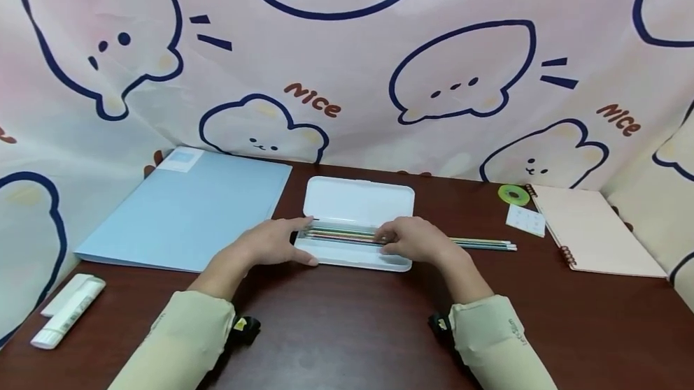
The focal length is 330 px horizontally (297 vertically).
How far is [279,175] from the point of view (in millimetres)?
715

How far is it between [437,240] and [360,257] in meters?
0.139

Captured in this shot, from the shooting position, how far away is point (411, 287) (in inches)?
21.02

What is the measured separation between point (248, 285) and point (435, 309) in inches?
11.26

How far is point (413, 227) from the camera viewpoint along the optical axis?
0.517 metres

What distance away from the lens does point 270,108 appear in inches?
24.58

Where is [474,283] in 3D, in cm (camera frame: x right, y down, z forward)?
(16.9, 13.0, 43.7)

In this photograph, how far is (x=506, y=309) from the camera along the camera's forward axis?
1.367 ft

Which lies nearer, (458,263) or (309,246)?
(458,263)

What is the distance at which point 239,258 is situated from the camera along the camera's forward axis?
45.2 centimetres

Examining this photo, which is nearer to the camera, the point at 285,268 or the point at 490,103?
the point at 285,268

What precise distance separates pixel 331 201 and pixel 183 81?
0.363 meters

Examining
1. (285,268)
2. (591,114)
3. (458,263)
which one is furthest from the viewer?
(591,114)

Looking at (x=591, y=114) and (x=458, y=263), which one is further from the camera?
(x=591, y=114)

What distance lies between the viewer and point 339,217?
61.8cm

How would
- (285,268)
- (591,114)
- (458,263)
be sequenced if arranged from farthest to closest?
(591,114)
(285,268)
(458,263)

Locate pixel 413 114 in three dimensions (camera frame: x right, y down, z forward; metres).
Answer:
(0.133, -0.180, 0.657)

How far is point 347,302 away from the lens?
0.498 meters

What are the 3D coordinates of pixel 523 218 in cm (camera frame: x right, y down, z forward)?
(37.3, 5.5, 68.4)

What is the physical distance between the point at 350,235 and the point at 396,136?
258mm

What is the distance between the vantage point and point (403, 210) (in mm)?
617

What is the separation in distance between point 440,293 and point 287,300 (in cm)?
23.5

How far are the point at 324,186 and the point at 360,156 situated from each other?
0.145 m
